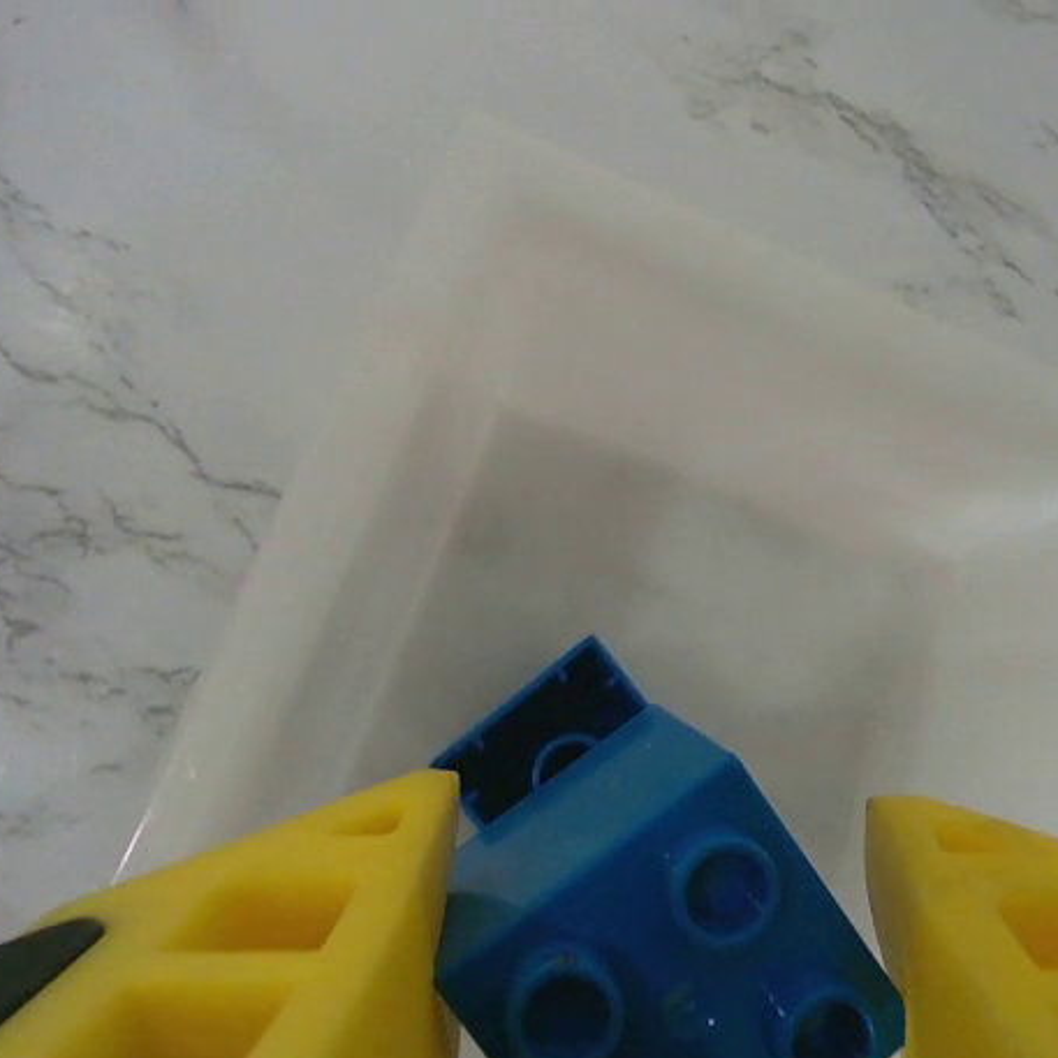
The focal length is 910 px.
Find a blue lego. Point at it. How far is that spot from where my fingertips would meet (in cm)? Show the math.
Where the fingertips would meet: pixel (675, 834), depth: about 9.5 cm
Blue lego: pixel (651, 954), depth: about 8.1 cm
Forward = object depth - fingertip depth = 8.1 - 9.5 = -1.4 cm
Right of the fingertips: about -0.2 cm
Down from the fingertips: about 0.6 cm
Total distance = sqrt(forward^2 + right^2 + down^2) = sqrt((-1.4)^2 + (-0.2)^2 + 0.6^2) = 1.5 cm
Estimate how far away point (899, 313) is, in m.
0.126
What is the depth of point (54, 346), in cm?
17.6
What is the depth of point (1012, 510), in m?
0.148
